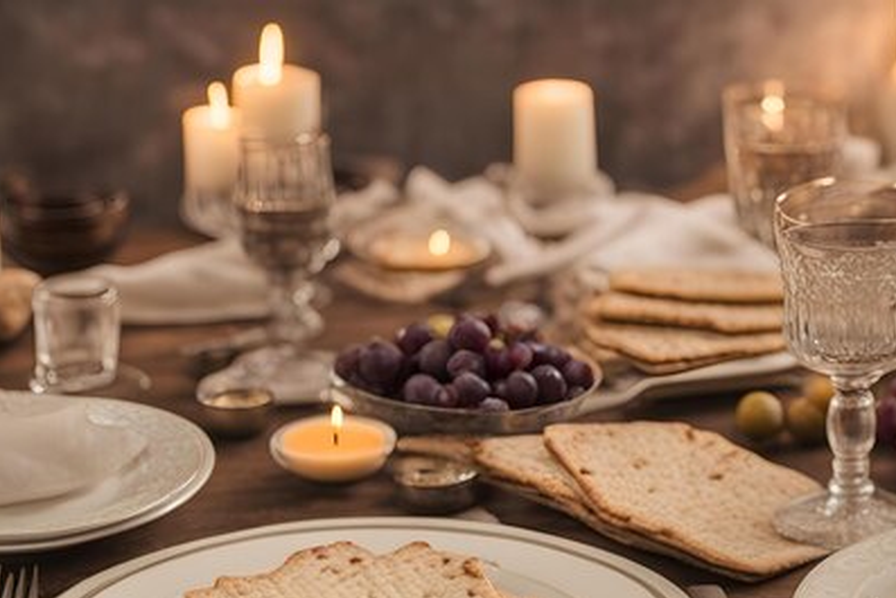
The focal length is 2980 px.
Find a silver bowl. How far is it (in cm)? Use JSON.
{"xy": [459, 416], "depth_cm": 156.3}
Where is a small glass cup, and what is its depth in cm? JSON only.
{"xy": [851, 332], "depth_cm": 142.6}
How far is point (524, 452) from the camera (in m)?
1.51
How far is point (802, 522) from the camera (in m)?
1.45
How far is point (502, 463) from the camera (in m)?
1.49
